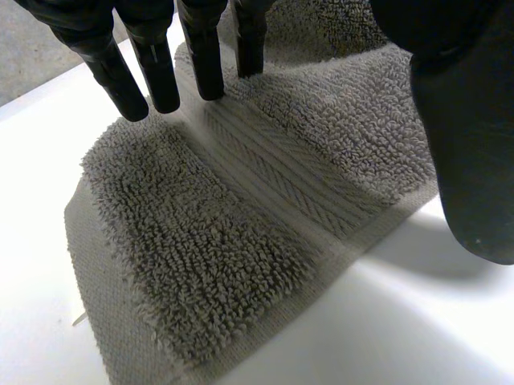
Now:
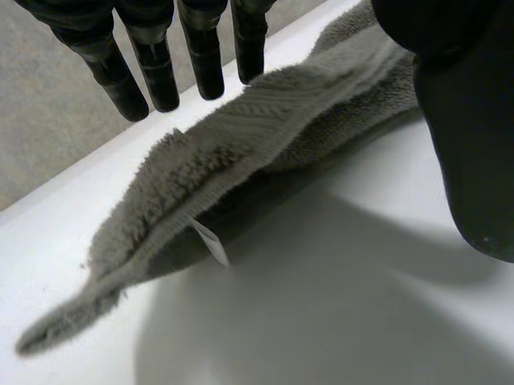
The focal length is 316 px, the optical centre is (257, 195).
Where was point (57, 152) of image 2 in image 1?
out of view
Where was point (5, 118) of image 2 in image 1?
out of view
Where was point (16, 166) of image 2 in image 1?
out of view
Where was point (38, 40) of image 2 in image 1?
out of view
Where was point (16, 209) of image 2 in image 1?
out of view
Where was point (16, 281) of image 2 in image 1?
out of view
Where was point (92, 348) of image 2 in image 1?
out of view
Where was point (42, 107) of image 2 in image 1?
out of view
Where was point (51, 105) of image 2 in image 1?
out of view
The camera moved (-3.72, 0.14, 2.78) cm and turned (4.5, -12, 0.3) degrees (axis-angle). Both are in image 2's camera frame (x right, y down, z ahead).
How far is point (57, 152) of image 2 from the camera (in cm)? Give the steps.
Match in image 1: out of view, so can't triangulate
Depth ≈ 58.4 cm
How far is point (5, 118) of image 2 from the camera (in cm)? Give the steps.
Match in image 1: out of view, so can't triangulate
Depth ≈ 53.5 cm
